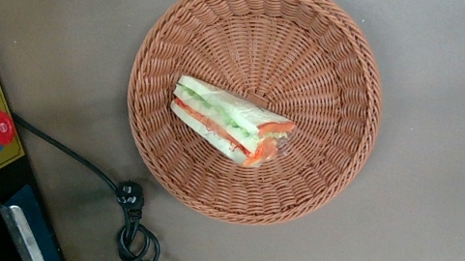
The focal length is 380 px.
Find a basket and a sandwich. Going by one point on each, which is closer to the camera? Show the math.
Basket: pixel (329, 47), depth ~ 44.3 cm
Sandwich: pixel (233, 119), depth ~ 39.2 cm
Compare the depths: 39.2 < 44.3
Closer to the camera: sandwich
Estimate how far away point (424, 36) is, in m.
0.458
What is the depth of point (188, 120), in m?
0.437
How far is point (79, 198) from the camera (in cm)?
53.6
